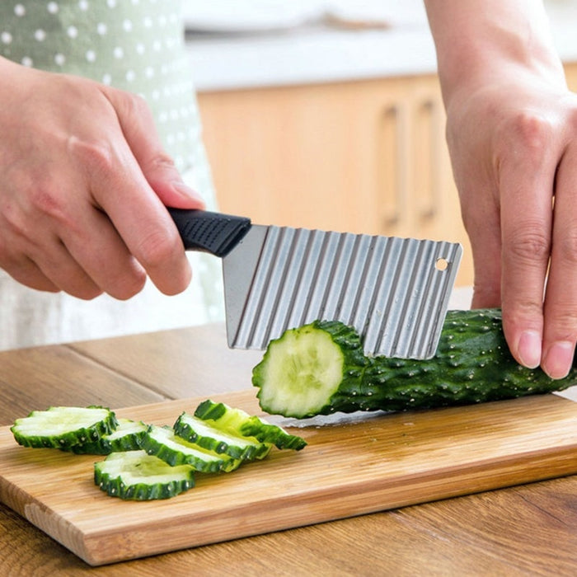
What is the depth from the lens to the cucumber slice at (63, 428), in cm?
89.7
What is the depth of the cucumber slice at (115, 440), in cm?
89.2
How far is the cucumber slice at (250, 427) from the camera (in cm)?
88.7
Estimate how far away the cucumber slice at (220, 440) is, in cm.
87.5
